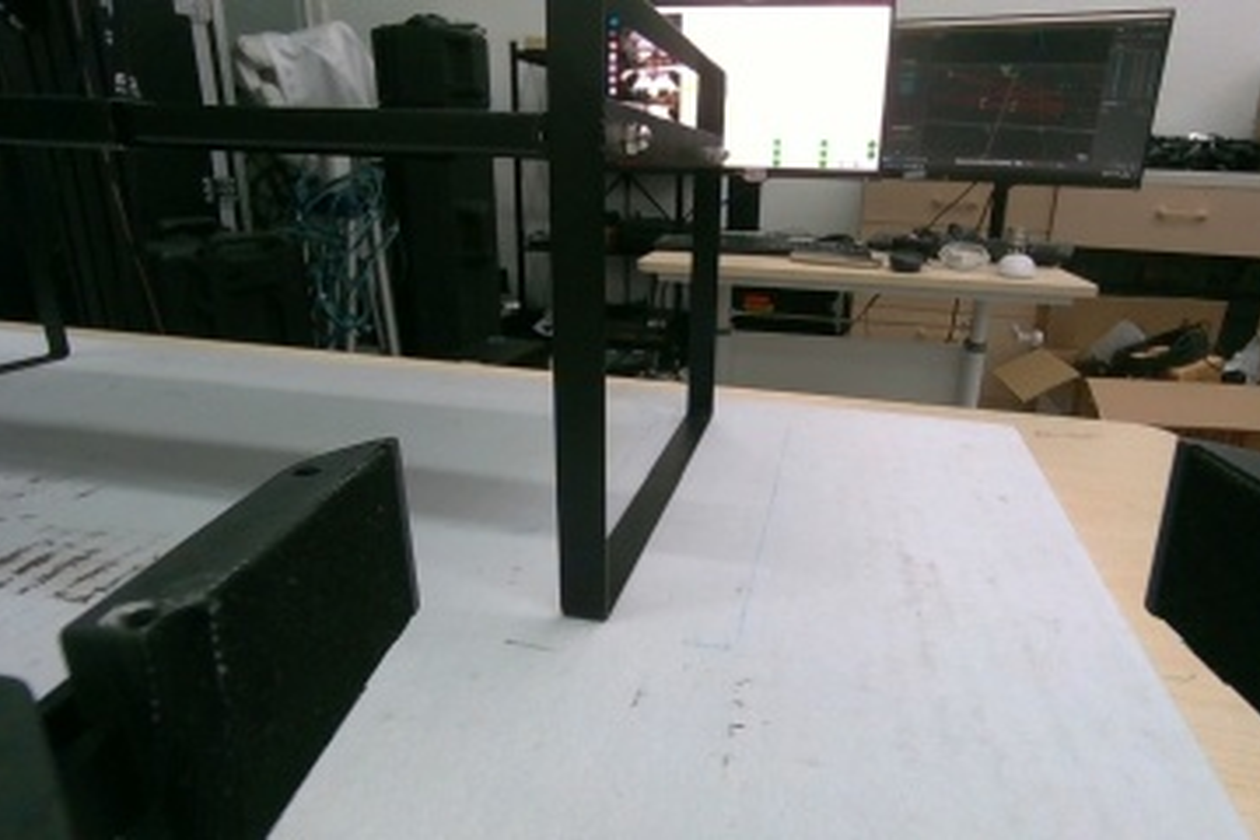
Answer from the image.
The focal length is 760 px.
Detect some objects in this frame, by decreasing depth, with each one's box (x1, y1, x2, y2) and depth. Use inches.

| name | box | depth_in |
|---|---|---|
| black storage case | [371, 14, 504, 360] | 94.6 |
| wooden drawer cabinet | [861, 182, 1057, 238] | 92.7 |
| black storage case | [147, 220, 315, 346] | 70.1 |
| computer monitor | [616, 0, 892, 178] | 61.5 |
| black keyboard | [654, 231, 794, 256] | 61.3 |
| computer monitor | [878, 10, 1172, 189] | 60.4 |
| black keyboard | [788, 242, 882, 270] | 57.6 |
| wooden desk | [637, 252, 1096, 406] | 49.8 |

